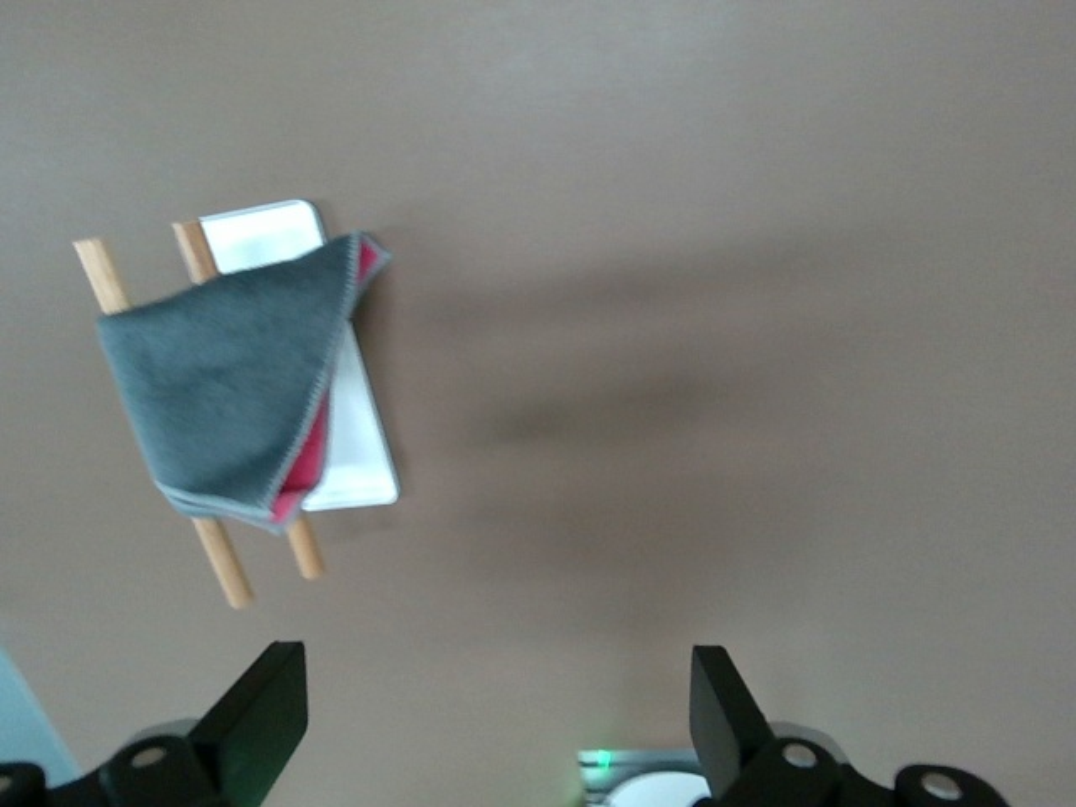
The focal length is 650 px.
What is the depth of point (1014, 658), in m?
0.523
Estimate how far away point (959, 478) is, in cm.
47.1
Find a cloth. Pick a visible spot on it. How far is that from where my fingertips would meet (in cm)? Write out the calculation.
Where the fingertips would meet: at (502, 657), depth ≈ 16.4 cm
Cloth: at (222, 365), depth ≈ 37.8 cm
Ahead = object depth − fingertip depth = 37.8 − 16.4 = 21.4 cm
Right of the fingertips ≈ -17.6 cm
Down from the fingertips ≈ -8.9 cm
Distance = √(ahead² + right² + down²) = √(21.4² + (-17.6)² + (-8.9)²) = 29.1 cm
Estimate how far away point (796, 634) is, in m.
0.540
